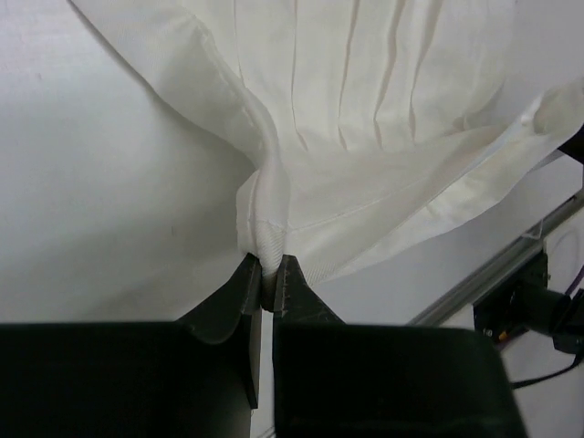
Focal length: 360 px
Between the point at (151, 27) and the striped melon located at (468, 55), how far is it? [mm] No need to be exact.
I don't see a striped melon.
